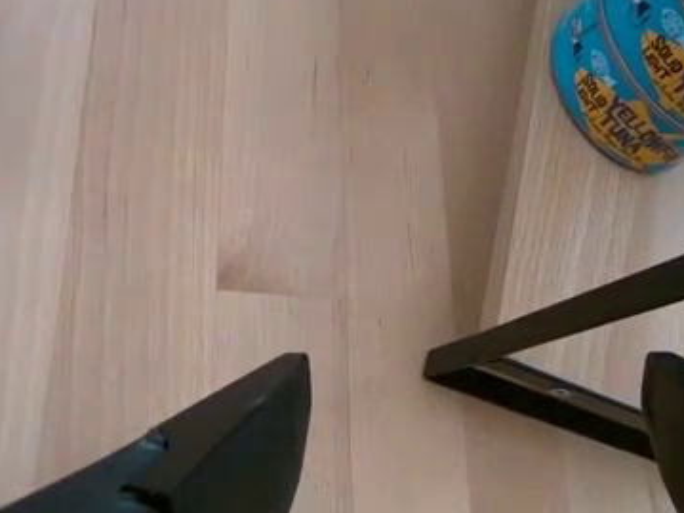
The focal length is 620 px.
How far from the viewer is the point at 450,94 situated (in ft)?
1.016

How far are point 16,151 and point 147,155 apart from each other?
0.042m

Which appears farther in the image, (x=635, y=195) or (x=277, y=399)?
(x=635, y=195)

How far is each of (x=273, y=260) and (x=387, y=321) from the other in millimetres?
52

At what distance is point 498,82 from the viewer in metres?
0.324

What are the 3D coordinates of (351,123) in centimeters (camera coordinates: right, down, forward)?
(0.5, -6.0, 28.3)

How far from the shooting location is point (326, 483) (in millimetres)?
224

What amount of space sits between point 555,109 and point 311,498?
0.189 metres

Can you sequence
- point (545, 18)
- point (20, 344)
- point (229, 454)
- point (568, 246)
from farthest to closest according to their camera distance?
1. point (545, 18)
2. point (568, 246)
3. point (20, 344)
4. point (229, 454)

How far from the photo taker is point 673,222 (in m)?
0.272

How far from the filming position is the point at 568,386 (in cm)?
22.5

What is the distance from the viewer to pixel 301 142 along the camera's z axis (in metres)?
0.270

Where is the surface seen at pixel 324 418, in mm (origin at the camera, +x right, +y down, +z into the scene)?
(-6, 60, 232)

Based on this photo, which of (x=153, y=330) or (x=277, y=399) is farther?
(x=153, y=330)

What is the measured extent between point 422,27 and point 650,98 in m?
0.130

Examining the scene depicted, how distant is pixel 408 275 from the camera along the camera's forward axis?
0.873ft

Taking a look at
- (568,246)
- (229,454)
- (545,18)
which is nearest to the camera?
(229,454)

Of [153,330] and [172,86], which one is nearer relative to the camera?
[153,330]

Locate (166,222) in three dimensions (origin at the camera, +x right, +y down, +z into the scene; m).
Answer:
(-0.063, -0.012, 0.238)

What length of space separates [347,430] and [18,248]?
0.422 ft

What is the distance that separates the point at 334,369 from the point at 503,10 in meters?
0.229

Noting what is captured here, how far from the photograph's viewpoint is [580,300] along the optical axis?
172 mm

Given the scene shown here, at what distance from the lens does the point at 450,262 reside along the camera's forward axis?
0.276 m
